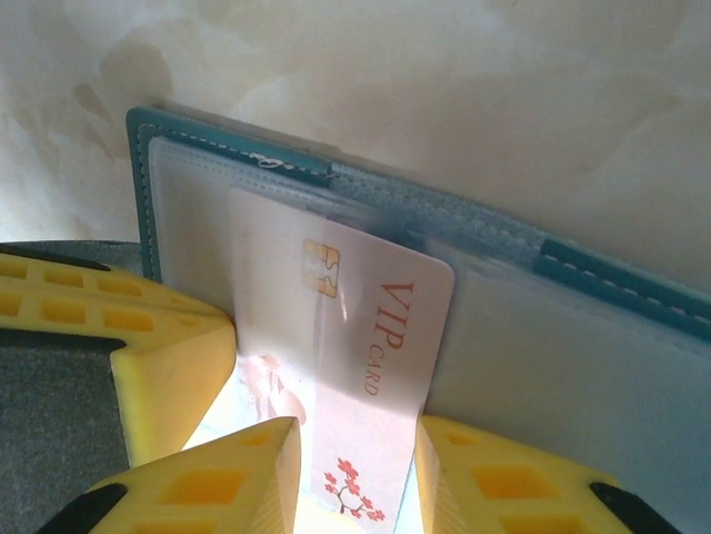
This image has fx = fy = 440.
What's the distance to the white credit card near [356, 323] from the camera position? Roughly 9.6 cm
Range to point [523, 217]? Roughly 7.5 cm
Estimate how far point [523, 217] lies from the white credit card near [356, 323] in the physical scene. Roughly 4.1 cm
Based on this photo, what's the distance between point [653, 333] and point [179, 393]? Roughly 9.2 cm
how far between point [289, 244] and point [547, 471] Roughly 6.5 cm
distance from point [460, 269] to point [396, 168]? Roughly 2.3 cm
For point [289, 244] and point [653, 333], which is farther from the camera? Point [289, 244]
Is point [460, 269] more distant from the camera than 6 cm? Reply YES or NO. YES
